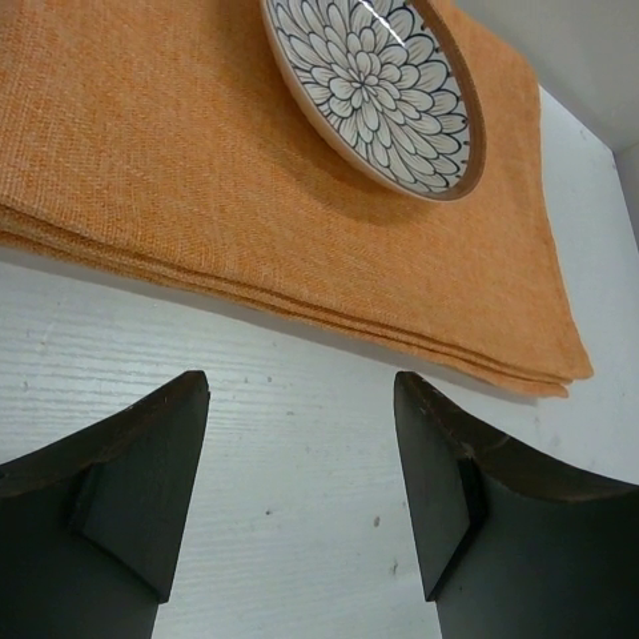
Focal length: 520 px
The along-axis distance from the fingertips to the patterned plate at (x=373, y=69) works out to 29.5 centimetres.
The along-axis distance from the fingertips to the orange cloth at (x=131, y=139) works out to 12.3 centimetres.
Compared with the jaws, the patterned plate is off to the right.
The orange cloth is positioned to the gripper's left.
